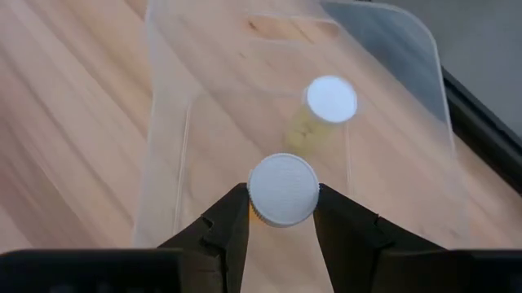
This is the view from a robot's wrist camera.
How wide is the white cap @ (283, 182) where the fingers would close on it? Approximately 2.4 centimetres
